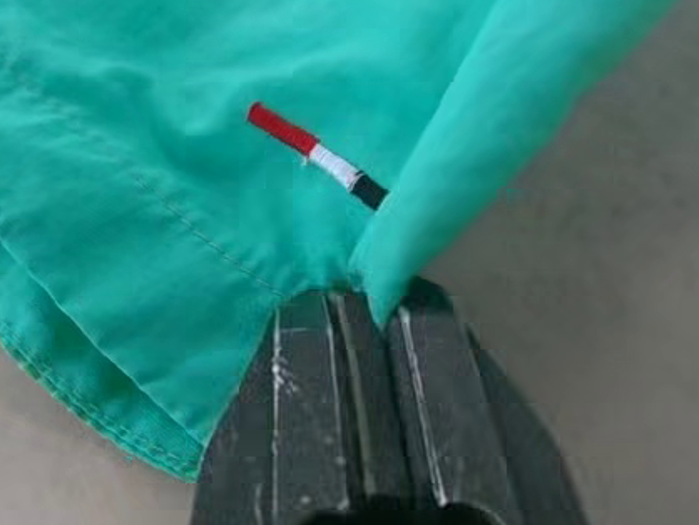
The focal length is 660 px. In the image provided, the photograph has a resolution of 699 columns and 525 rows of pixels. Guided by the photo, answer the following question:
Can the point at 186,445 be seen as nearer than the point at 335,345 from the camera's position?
No

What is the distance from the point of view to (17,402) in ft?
0.356

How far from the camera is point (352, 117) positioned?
104mm

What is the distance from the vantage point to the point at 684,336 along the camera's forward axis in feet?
0.333

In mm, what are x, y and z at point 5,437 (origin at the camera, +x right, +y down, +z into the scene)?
(-58, 30, 107)

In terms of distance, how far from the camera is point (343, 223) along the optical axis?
96 millimetres

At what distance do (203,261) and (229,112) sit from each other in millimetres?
25

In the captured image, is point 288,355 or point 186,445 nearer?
point 288,355

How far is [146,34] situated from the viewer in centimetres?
11.2

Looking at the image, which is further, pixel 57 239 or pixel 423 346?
pixel 57 239

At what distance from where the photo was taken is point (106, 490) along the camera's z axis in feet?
0.340

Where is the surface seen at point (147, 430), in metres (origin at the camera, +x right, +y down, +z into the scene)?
(-0.029, 0.025, 0.094)

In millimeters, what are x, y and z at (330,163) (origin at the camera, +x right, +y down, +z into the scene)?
(-3, -15, 98)

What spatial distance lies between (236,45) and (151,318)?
0.050m

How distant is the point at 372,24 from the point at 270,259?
43 millimetres

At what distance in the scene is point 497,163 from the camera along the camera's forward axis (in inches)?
3.25

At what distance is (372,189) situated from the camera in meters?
0.094

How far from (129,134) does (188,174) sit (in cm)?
1.1

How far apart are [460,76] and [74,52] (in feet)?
0.205

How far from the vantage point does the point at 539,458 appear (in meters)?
0.062

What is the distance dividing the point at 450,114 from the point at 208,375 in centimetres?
4.8
